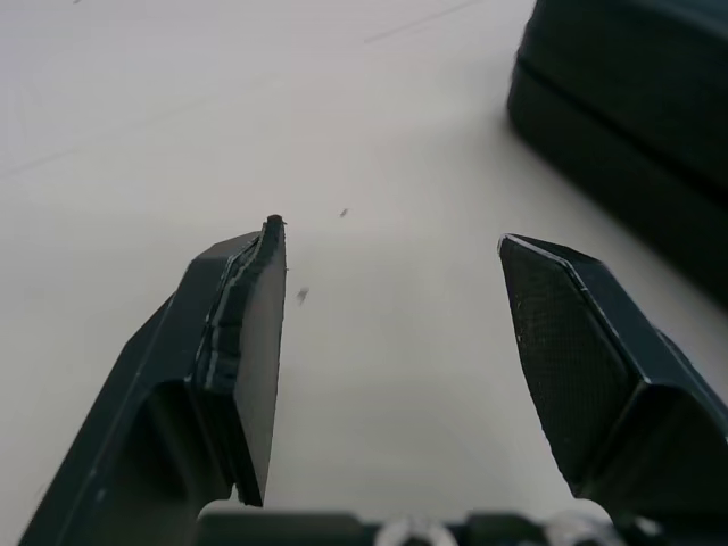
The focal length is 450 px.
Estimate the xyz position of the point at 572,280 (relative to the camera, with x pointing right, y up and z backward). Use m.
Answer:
(0.032, -0.001, -0.069)

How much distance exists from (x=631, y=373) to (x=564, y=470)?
0.076ft

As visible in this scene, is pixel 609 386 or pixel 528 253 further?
pixel 528 253

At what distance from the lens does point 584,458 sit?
0.214ft

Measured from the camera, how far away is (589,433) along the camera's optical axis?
0.209ft

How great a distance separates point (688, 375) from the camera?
0.183ft

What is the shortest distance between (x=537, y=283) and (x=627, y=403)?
0.03 metres

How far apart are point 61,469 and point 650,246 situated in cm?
16.8

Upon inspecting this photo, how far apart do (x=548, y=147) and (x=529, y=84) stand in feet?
0.09

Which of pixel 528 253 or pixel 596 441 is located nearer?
pixel 596 441

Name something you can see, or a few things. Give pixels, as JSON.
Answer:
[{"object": "case", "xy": [637, 114]}]

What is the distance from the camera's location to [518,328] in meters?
0.09

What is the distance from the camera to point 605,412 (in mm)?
60

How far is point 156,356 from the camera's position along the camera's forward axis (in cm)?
5.7

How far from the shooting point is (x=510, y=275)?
0.09 meters

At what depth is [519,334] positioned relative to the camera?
0.09 metres

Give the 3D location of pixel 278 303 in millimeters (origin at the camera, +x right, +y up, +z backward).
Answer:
(-16, -6, -84)
